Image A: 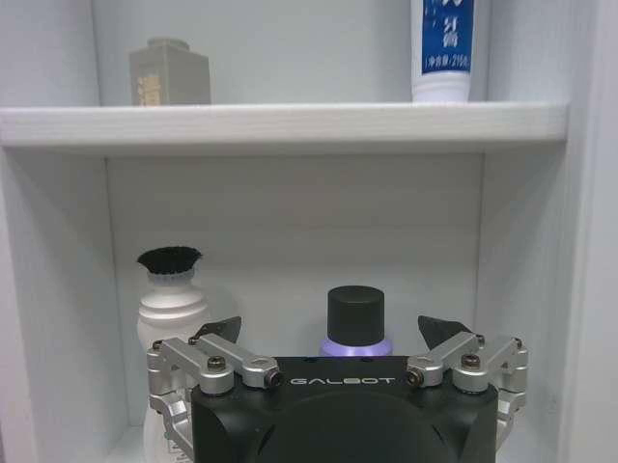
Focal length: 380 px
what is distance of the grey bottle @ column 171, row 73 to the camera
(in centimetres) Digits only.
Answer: 20.5
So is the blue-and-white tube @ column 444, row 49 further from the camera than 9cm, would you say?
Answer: Yes.
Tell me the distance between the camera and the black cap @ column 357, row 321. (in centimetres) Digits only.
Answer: 21.3
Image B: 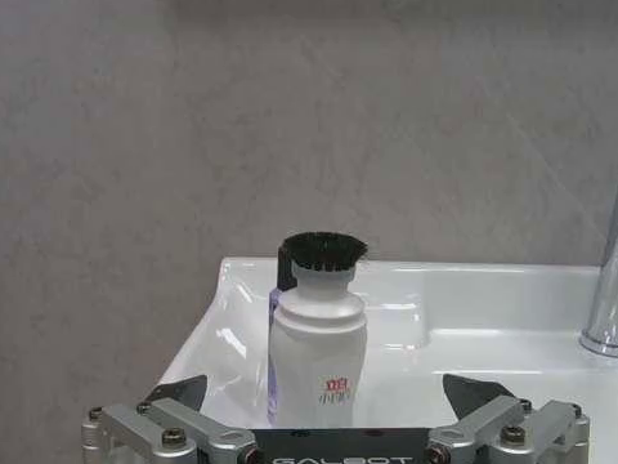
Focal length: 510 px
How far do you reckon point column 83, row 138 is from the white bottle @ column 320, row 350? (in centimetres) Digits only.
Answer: 43.2
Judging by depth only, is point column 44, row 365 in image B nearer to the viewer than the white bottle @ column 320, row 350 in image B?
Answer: No.
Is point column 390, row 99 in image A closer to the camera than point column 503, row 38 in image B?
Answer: Yes.
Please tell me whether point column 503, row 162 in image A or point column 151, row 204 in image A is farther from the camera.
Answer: point column 151, row 204 in image A
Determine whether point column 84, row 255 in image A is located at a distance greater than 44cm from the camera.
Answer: No.
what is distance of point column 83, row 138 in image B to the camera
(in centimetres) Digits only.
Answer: 53.2
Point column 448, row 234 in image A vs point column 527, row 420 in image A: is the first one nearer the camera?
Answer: No.
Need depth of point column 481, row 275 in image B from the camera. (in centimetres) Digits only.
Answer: 52.9
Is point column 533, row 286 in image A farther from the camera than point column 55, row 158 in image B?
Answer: No.
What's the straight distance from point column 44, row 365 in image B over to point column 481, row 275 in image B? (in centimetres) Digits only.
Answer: 50.3
